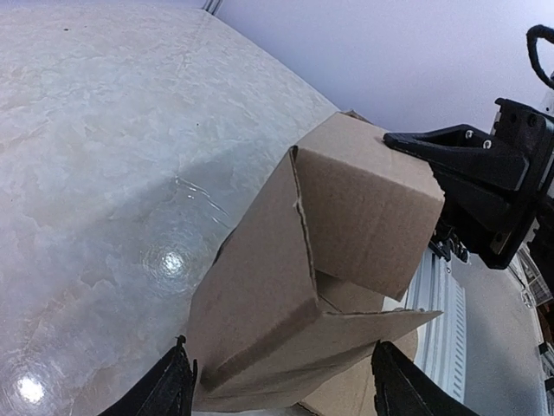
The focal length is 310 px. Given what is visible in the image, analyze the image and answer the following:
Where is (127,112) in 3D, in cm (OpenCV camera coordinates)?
(-15.5, -9.9, 27.9)

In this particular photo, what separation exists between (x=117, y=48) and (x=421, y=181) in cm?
42.5

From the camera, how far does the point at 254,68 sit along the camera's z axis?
0.547m

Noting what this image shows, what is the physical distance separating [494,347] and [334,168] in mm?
495

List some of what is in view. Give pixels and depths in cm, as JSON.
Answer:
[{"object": "paper box", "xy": [363, 199], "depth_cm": 10.5}, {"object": "marbled table", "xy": [104, 130], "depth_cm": 24.7}]

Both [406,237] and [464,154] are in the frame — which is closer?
[406,237]

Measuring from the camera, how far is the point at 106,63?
31.0 cm

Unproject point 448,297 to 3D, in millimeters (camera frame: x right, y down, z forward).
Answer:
(248, 129, 384)

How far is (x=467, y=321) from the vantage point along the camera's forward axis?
0.375m

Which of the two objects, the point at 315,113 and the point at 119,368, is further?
the point at 315,113

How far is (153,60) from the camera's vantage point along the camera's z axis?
372 millimetres

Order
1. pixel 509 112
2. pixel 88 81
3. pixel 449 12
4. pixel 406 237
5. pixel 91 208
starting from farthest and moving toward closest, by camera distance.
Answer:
pixel 449 12, pixel 88 81, pixel 91 208, pixel 509 112, pixel 406 237

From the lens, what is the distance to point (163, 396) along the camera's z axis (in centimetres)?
6.8

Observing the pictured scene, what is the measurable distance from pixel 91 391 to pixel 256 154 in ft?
0.954

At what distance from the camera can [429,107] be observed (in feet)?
2.017

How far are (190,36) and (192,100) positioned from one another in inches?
9.51

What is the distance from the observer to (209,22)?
0.611 m

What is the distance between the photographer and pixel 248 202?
0.957ft
